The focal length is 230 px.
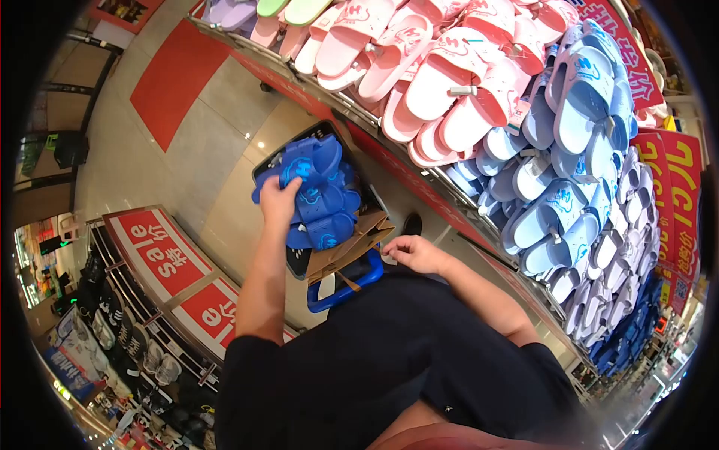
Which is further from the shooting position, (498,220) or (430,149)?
(498,220)

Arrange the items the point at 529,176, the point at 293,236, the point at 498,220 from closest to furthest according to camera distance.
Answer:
the point at 529,176
the point at 498,220
the point at 293,236

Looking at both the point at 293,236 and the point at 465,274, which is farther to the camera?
the point at 293,236

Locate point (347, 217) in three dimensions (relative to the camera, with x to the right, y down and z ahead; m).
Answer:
(-0.055, -0.023, 0.707)

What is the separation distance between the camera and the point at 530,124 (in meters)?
0.333

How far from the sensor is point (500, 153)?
1.279 feet

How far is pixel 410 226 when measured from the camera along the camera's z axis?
4.443 feet

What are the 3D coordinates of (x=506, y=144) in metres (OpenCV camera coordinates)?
(0.290, -0.164, 0.390)

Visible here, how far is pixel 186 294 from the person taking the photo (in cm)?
93.7

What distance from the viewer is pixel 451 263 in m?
0.430

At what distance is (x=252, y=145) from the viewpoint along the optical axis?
1305mm

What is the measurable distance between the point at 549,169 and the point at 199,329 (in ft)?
4.614

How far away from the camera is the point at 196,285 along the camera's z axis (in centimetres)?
105.4

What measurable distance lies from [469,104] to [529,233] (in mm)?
309

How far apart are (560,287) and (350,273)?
0.730 meters

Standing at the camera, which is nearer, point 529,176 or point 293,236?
point 529,176

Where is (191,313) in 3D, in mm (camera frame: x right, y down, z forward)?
(-886, 455, 867)

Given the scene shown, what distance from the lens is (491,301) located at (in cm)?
36.4

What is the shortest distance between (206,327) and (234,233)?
0.751 metres

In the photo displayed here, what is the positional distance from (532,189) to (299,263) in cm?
77.0

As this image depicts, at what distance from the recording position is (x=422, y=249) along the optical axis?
456 millimetres

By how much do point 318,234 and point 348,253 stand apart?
0.120 metres

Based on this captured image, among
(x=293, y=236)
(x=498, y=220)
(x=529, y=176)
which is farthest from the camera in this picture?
(x=293, y=236)
